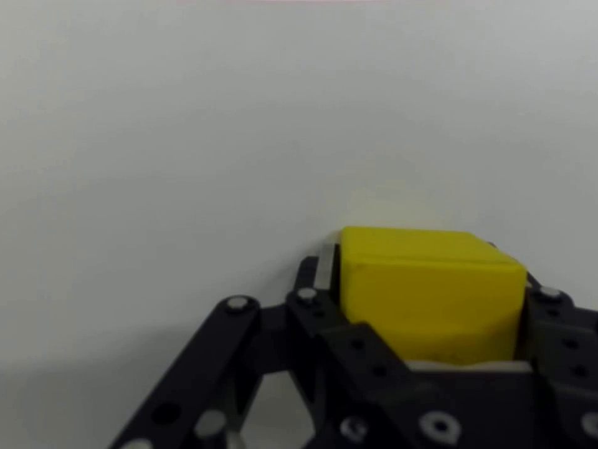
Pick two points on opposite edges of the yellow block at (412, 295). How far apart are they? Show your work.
Physical size: about 5.3 cm
Edges: (340, 290), (523, 303)
Size in the image = sqrt((523 - 340)^2 + (303 - 290)^2) = 183 px
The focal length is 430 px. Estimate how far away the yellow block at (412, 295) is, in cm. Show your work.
Distance = focal length * physical size / size in the image = 430 * 5.3 / 183 = 12.5 cm
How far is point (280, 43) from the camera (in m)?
0.157
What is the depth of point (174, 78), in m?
0.156
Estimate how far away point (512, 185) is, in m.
0.171
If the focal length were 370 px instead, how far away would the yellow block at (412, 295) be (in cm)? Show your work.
Distance = focal length * physical size / size in the image = 370 * 5.3 / 183 = 10.7 cm
